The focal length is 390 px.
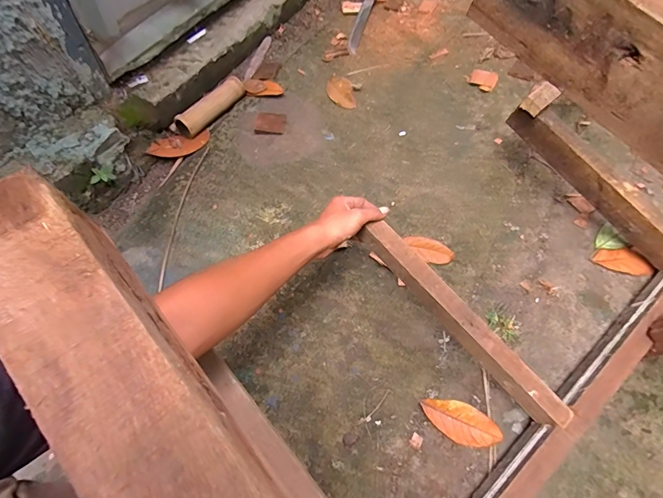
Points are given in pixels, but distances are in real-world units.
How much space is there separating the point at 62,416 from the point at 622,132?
0.331 metres

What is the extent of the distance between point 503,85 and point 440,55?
187 millimetres

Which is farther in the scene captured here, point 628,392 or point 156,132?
point 156,132

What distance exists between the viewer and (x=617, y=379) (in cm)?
56.1

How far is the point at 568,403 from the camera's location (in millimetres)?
549

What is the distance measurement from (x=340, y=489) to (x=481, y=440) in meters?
0.215

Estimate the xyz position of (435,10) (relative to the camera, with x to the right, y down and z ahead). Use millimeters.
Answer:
(311, -712, 1161)

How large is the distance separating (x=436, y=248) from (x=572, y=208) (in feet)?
1.027

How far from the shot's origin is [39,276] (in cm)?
12.9

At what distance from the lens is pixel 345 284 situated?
70.0cm

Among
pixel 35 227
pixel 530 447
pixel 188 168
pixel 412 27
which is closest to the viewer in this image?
pixel 35 227

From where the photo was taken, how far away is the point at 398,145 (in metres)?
0.869

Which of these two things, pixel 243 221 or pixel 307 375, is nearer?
pixel 307 375

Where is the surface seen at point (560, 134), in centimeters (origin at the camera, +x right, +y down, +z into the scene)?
(41.2, -20.7, 70.7)

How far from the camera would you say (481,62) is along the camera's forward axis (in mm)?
1032

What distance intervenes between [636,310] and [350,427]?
495 mm

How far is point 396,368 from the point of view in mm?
628

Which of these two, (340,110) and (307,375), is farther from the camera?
(340,110)

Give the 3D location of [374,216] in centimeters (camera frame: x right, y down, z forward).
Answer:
(6.2, -4.7, 56.8)

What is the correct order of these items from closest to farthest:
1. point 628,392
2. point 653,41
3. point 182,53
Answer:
1. point 653,41
2. point 628,392
3. point 182,53

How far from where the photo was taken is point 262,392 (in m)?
0.601

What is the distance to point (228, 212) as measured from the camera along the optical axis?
30.00 inches

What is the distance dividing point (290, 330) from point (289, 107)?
1.797 feet
